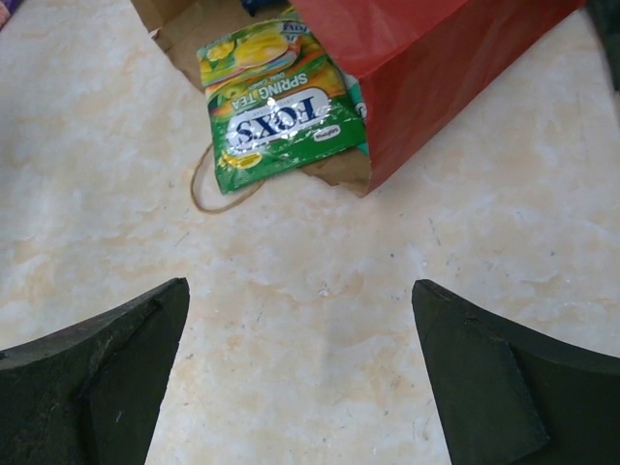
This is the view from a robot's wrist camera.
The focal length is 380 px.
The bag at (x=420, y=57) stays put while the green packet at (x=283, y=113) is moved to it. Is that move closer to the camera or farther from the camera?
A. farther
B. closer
B
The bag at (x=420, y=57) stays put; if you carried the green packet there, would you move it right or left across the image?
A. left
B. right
B
